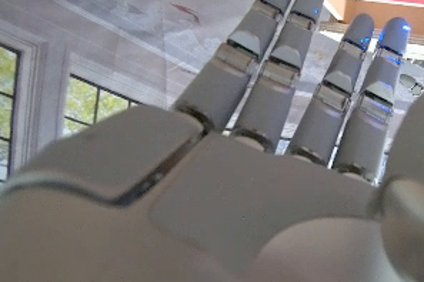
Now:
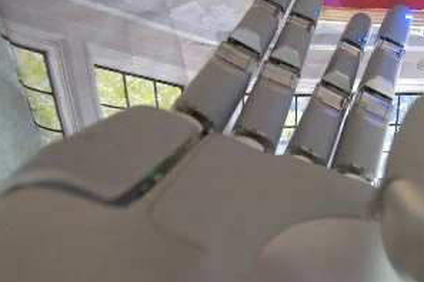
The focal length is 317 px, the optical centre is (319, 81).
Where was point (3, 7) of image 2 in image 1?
out of view
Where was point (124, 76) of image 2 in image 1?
[99, 90]
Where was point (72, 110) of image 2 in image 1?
[29, 118]
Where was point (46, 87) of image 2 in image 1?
[8, 89]
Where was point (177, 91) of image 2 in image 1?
hidden
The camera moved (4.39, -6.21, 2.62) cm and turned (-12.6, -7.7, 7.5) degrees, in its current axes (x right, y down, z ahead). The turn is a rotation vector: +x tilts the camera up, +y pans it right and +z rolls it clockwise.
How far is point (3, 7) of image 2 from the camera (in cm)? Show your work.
Same point in image 1: out of view, so can't triangulate
Estimated depth ≈ 55.5 cm
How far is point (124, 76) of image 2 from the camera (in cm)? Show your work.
Same point in image 1: (99, 90)
Lens distortion: small
With the camera's turn undone = (99, 90) rotated by (12.6, 7.7, -7.5) degrees = (154, 46)
Shift in x = 154 − 124 = 30 px
Pixels from centre = 154 − 319 = -165 px
Depth = (focal length × move right − pixels from centre × move ahead) / shift = (317 × 4.39 − (-165) × 2.62) / 30 = (1391.63 − (-432.3)) / 30 = 1823.93 / 30 = 60.8 cm
